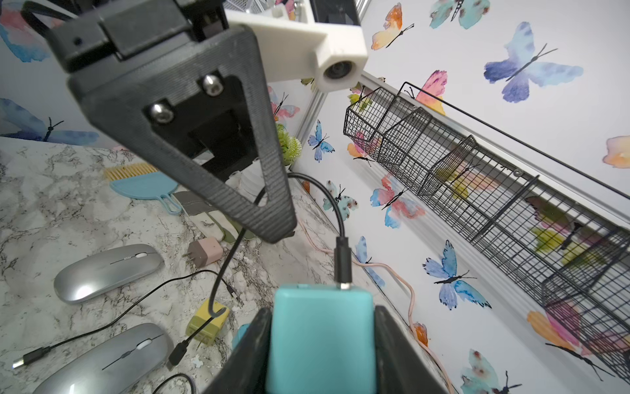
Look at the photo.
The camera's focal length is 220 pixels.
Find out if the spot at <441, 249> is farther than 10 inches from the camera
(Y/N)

Y.

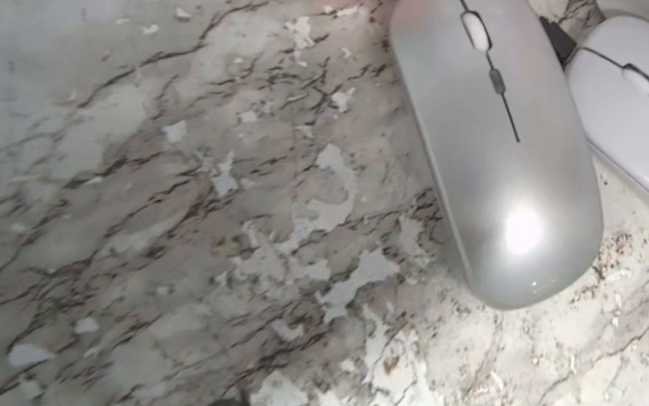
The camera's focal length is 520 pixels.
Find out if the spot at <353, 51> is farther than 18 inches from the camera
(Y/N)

N.

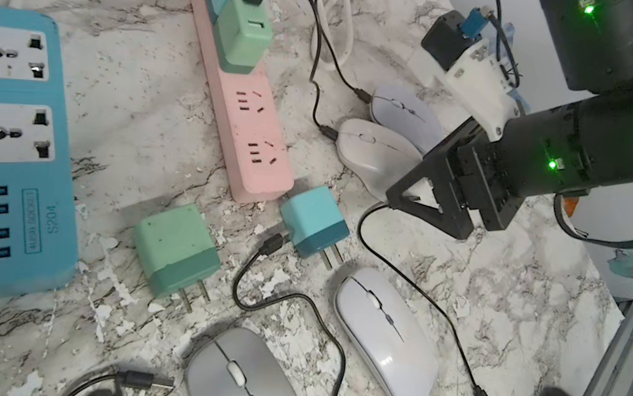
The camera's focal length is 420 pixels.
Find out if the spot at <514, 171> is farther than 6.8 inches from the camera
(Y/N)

Y.

